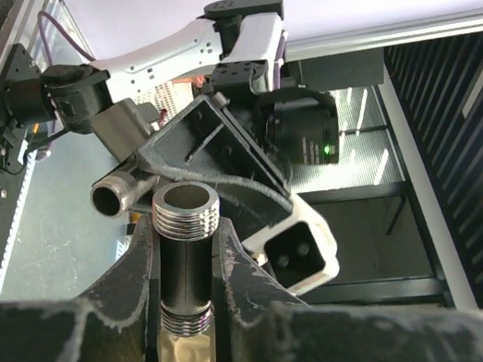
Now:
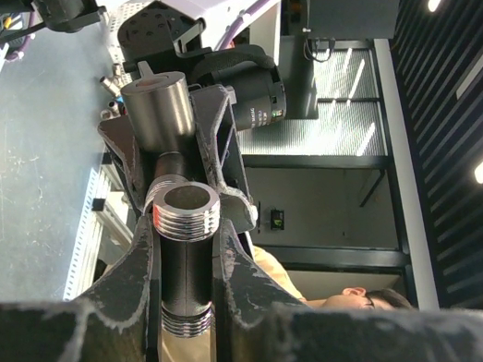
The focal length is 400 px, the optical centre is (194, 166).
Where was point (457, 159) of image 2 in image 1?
[476, 176]
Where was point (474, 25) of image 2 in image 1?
[467, 45]
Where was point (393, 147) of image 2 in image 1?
[410, 171]
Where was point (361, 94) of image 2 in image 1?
[368, 123]
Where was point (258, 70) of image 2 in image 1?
moved
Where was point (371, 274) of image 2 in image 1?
[409, 305]
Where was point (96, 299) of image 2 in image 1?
on the gripper
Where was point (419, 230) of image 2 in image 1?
[451, 253]
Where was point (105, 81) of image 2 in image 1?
hidden
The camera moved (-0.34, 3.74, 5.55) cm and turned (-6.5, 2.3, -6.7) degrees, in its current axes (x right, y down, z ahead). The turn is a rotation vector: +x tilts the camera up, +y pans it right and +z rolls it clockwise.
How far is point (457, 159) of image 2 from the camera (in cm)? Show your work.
Match in image 1: (476, 176)
Lens distortion: small
Without the rotation = (476, 176) rotated by (6.5, -2.3, 6.7) degrees = (452, 162)
Shift in x = 452 - 457 = -5 px, too small to triangulate
Depth by eye ≈ 344.6 cm
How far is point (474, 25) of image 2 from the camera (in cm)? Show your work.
Match in image 1: (467, 45)
Lens distortion: small
Without the rotation = (467, 45) rotated by (6.5, -2.3, 6.7) degrees = (468, 30)
Shift in x = 468 - 474 = -6 px, too small to triangulate
Depth by eye ≈ 320.5 cm
